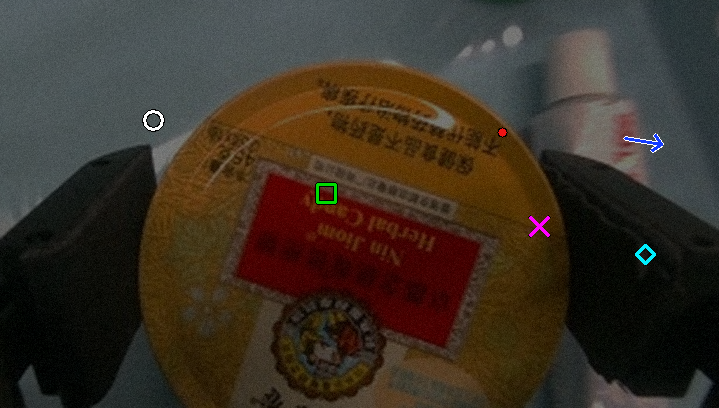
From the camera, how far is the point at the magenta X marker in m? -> approx. 0.078 m
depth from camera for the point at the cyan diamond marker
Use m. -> approx. 0.067 m
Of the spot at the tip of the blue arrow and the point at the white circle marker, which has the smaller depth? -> the point at the white circle marker
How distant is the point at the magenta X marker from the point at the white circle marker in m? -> approx. 0.086 m
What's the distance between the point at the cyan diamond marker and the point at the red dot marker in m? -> approx. 0.025 m
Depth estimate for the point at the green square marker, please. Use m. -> approx. 0.074 m
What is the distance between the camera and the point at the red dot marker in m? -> approx. 0.077 m
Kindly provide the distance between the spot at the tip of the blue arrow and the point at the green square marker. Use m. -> approx. 0.112 m
